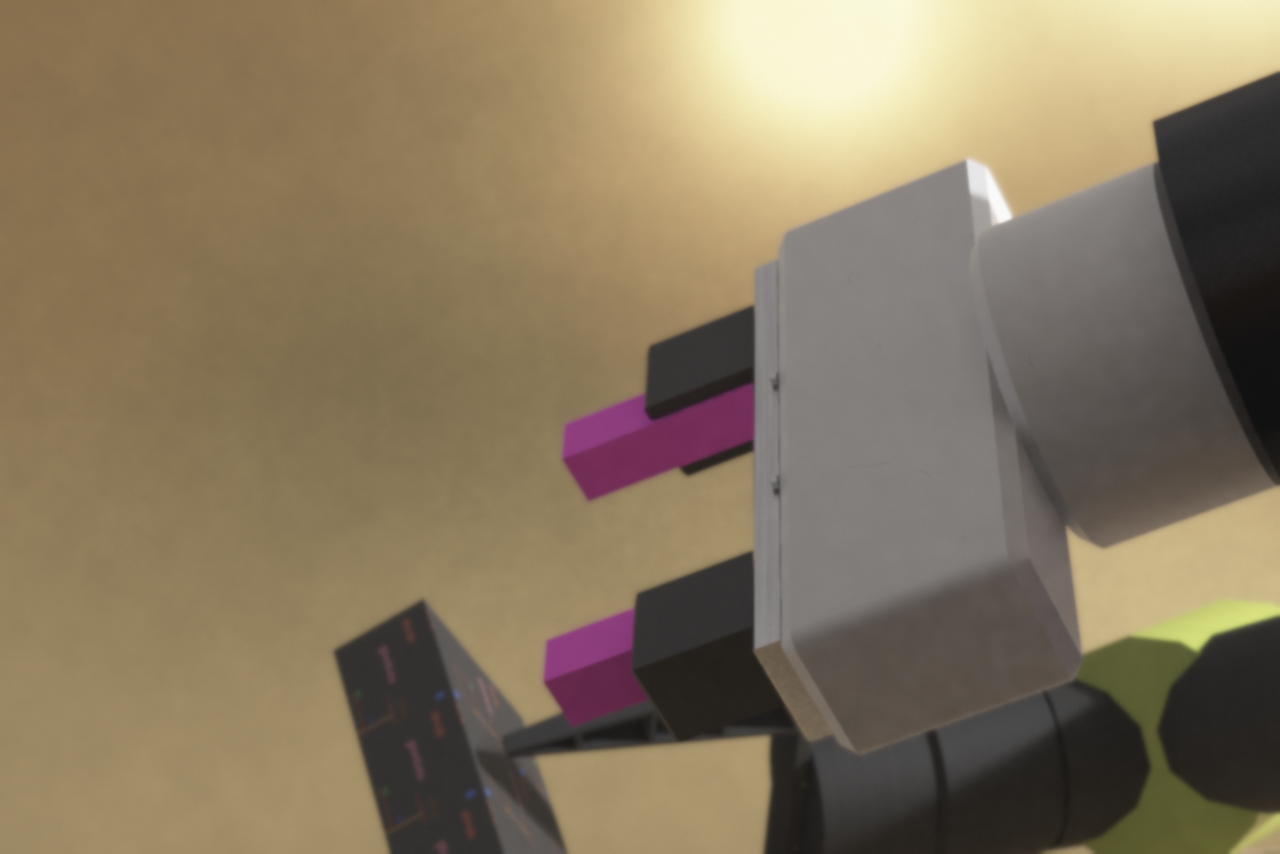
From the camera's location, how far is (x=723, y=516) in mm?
4009

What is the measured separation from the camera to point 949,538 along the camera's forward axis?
560 millimetres

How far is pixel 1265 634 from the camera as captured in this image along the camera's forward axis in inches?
46.56

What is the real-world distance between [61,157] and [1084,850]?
1.534 meters

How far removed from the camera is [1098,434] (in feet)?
1.893

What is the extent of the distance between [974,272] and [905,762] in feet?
2.145

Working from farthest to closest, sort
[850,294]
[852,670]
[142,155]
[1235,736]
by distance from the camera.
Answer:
[142,155]
[1235,736]
[850,294]
[852,670]

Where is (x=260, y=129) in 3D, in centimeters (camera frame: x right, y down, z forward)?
(-45.9, -36.0, 392.2)

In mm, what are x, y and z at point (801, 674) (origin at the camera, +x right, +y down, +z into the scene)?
(28, 43, 566)

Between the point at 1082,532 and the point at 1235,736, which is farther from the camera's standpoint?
the point at 1235,736

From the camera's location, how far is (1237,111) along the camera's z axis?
57.7cm

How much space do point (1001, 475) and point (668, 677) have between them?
0.071 m

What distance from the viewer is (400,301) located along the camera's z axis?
155.70 inches

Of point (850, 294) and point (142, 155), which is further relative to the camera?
point (142, 155)

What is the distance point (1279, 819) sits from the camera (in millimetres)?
1270

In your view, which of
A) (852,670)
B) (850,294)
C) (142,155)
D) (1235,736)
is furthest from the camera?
(142,155)

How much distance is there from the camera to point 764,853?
1280 millimetres

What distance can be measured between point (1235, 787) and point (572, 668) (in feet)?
2.162

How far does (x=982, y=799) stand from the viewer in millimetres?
1230

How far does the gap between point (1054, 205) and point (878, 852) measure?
0.665m

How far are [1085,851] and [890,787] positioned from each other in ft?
9.596

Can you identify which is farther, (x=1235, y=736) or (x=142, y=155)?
(x=142, y=155)

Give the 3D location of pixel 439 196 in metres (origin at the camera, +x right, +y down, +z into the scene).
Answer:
(-0.244, -0.281, 3.944)
